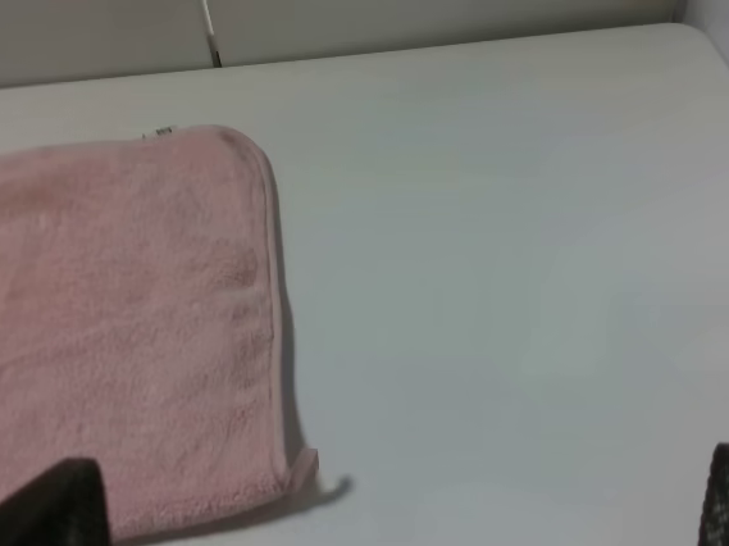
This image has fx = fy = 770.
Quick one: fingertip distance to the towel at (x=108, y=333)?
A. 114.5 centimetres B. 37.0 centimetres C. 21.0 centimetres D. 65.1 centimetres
B. 37.0 centimetres
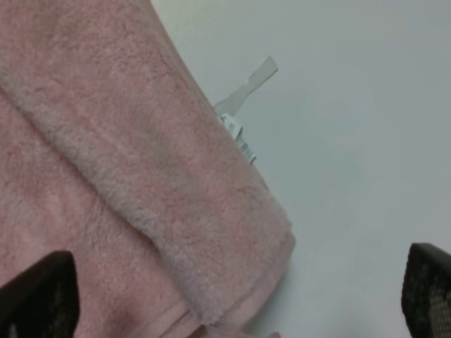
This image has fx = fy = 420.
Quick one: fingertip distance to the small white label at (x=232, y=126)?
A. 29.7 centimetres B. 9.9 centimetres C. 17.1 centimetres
B. 9.9 centimetres
